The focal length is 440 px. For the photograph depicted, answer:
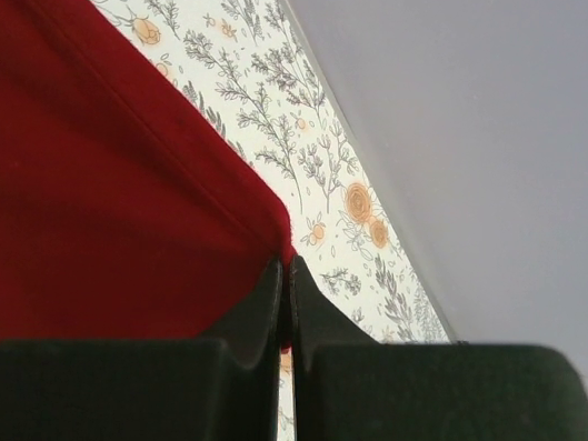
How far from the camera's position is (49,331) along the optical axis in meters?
0.166

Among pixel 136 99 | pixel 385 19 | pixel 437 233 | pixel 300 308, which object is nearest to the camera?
pixel 300 308

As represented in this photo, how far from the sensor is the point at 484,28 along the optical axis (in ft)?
1.073

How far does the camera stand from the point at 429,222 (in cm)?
46.1

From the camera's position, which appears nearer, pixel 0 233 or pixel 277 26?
pixel 0 233

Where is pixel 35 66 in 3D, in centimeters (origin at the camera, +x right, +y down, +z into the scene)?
(-8.8, -5.3, 14.5)

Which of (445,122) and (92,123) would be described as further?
(445,122)

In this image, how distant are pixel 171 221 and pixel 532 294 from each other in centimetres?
40.5

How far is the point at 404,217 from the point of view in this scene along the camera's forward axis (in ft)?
1.536

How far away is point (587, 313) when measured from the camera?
420 millimetres

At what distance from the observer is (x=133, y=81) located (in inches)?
5.75

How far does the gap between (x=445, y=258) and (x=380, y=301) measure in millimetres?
104

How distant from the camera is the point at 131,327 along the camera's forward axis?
179 mm

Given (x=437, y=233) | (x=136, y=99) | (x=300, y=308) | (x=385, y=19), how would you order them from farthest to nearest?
(x=437, y=233), (x=385, y=19), (x=136, y=99), (x=300, y=308)

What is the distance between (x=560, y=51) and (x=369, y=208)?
201 mm

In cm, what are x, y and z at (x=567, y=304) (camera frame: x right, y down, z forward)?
(26.7, 8.3, 42.6)

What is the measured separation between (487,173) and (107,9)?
1.085 feet

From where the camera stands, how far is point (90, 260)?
16.9 cm

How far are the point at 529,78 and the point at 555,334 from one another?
0.904ft

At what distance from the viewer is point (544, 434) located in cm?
3.0

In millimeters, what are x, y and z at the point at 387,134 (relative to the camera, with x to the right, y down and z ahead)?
(92, -84, 428)

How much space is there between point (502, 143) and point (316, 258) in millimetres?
187
